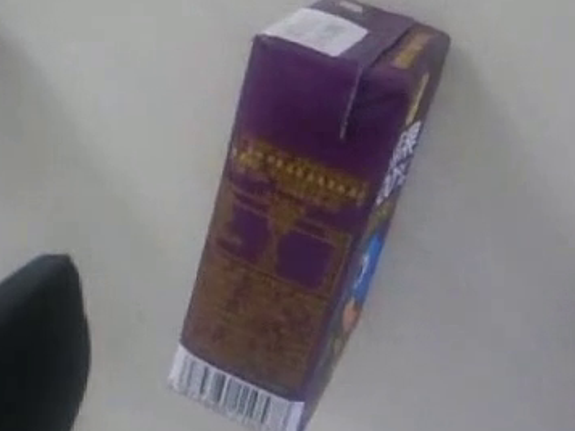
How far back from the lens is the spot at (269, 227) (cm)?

Around 15.3 centimeters

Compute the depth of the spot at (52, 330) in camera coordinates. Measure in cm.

Around 10.6 centimeters

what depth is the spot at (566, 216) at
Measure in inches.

Around 7.5 inches

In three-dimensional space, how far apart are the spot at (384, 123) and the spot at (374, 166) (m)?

Around 0.008 meters

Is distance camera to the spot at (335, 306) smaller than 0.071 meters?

No

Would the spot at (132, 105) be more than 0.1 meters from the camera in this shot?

Yes

